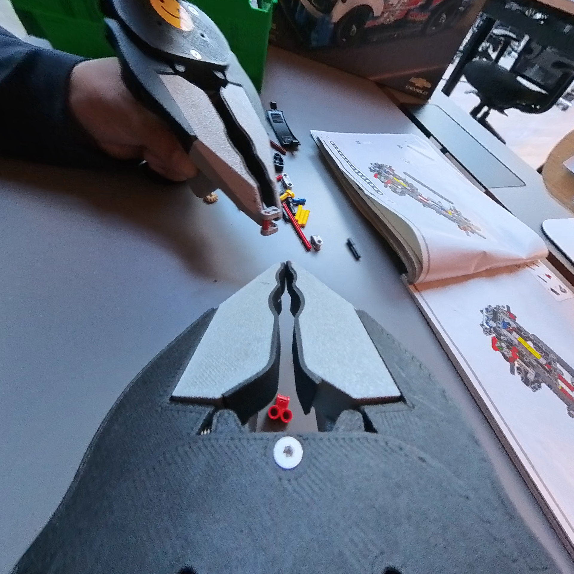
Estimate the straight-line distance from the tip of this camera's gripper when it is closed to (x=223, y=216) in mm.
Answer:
118

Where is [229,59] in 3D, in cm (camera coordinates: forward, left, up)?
(17.4, 4.2, 16.4)

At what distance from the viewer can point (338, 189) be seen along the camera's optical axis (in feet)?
0.960

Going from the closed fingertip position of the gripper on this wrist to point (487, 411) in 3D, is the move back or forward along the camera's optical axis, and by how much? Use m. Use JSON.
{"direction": "forward", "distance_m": 0.025}

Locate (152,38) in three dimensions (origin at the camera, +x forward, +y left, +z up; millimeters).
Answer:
(140, 78, 144)

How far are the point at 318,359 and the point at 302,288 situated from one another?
4.1 cm

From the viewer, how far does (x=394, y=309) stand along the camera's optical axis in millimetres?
216

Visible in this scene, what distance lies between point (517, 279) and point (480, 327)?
0.309ft

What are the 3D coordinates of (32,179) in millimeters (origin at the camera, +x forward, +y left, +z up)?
(218, 230, 98)

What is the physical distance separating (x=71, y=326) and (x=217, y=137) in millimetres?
157

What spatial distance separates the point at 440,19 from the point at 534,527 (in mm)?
671

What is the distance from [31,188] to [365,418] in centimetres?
31.3

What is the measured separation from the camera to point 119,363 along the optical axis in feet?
0.507

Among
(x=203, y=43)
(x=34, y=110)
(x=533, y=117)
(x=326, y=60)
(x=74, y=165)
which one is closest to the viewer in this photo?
(x=203, y=43)

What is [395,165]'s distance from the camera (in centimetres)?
33.0

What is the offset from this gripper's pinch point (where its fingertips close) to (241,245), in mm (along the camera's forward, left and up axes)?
(69, 42, 24)

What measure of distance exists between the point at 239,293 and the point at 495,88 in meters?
2.490

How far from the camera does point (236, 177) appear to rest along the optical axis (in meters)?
0.156

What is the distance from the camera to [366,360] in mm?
75

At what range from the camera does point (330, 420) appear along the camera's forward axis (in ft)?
0.244

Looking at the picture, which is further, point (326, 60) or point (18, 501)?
point (326, 60)

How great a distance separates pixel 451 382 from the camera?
0.622 ft

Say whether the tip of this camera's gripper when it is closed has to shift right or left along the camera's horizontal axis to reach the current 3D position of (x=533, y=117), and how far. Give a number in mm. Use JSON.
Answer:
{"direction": "right", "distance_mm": 2722}

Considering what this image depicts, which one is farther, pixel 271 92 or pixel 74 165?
pixel 271 92

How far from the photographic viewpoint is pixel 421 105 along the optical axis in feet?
1.581

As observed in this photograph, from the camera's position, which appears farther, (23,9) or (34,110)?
(23,9)

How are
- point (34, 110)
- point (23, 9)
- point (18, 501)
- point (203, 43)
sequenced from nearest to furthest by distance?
point (18, 501)
point (203, 43)
point (34, 110)
point (23, 9)
